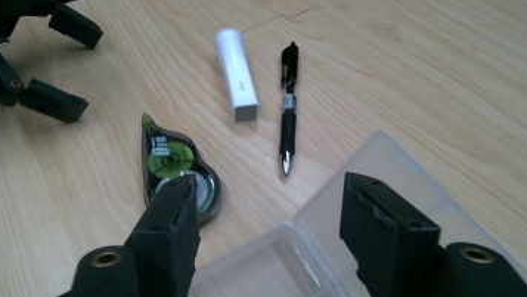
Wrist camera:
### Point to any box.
(315, 291)

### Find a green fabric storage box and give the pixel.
I can't find the green fabric storage box in this picture.

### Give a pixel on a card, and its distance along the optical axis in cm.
I can't answer that: there isn't a card in the photo.

